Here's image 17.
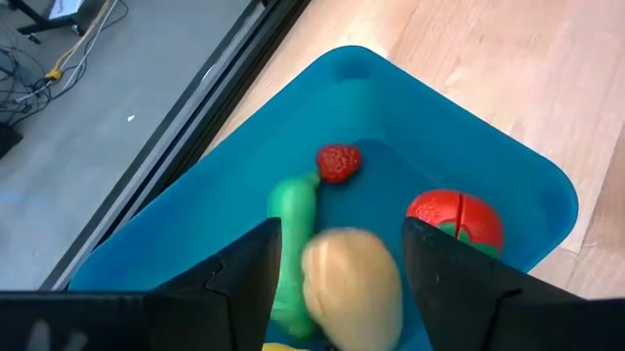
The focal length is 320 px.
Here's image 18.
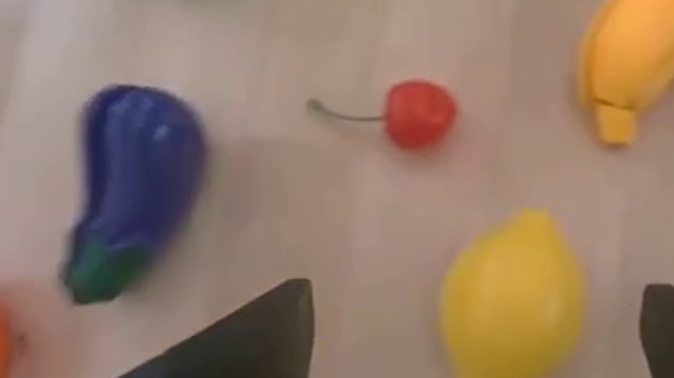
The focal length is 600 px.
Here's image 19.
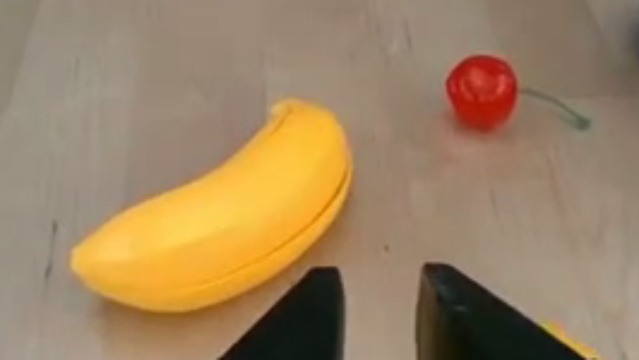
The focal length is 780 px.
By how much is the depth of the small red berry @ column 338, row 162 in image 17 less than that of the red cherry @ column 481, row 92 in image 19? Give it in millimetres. 84
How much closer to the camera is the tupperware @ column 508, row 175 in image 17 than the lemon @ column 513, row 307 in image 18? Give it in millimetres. 51
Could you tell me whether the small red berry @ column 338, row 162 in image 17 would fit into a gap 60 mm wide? Yes.
